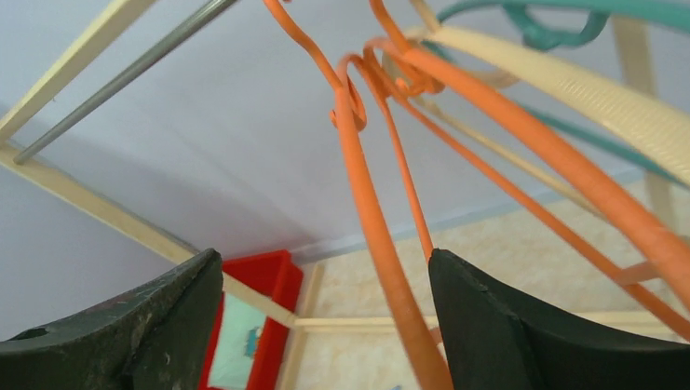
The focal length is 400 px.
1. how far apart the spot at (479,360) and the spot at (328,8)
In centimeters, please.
48.5 centimeters.
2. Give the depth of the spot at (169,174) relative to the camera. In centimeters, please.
79.4 centimeters.
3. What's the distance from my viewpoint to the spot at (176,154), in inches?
29.3 inches.
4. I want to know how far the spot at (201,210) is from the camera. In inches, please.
34.7 inches.
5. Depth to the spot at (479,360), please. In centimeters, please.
10.2 centimeters.
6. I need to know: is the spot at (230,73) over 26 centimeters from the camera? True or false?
True.
